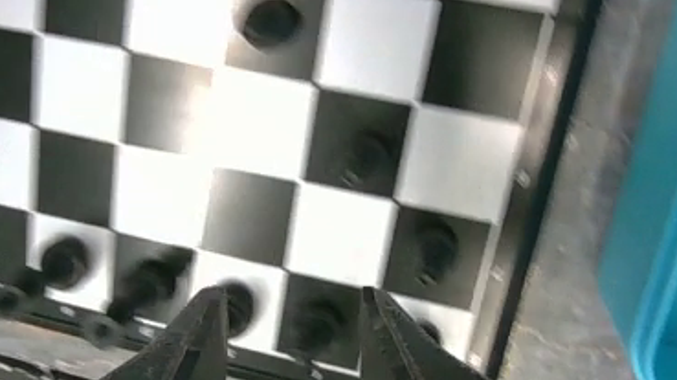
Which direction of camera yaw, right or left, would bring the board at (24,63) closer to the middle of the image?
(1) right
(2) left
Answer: (2)
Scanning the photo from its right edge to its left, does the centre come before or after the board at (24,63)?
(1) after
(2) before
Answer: (2)
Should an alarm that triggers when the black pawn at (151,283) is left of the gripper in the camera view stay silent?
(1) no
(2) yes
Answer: (1)
